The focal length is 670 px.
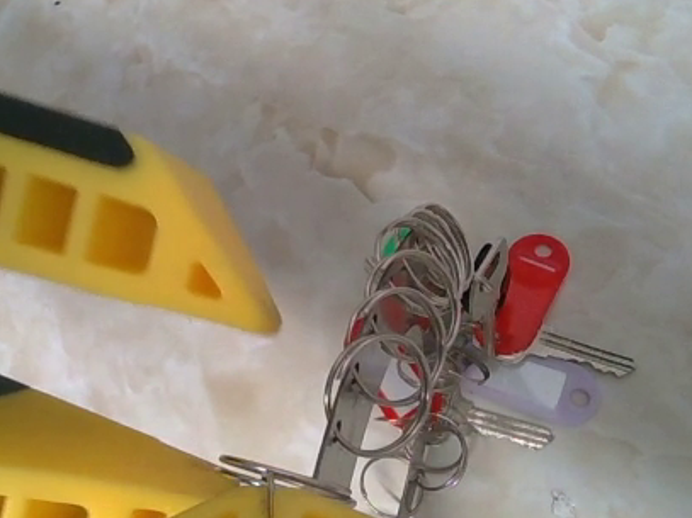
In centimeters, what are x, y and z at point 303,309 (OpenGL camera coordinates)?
(-1.8, -2.1, -27.9)

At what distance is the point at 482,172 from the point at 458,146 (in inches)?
0.62

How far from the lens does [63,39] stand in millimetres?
384

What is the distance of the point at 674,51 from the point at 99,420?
0.820 feet

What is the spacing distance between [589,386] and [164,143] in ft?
0.733

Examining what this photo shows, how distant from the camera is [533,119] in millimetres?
279

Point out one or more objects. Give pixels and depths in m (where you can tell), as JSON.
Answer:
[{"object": "red tag", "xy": [526, 289]}, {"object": "pale lilac tag", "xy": [544, 399], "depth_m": 0.241}, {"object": "keyring", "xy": [402, 349]}]

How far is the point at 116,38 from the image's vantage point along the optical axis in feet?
1.210

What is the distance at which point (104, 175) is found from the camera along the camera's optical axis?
99mm

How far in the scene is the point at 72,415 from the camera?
135 mm

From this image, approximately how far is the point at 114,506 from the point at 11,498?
16 millimetres

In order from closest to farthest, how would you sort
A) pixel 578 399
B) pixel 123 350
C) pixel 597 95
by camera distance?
pixel 578 399 < pixel 597 95 < pixel 123 350

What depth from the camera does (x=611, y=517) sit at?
0.224 m

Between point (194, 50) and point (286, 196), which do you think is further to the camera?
point (194, 50)

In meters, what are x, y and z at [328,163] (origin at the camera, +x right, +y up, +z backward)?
(-0.008, 0.042, -0.300)

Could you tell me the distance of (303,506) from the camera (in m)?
0.082

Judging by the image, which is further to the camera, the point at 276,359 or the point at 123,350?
the point at 123,350

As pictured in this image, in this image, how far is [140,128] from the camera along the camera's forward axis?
1.117ft
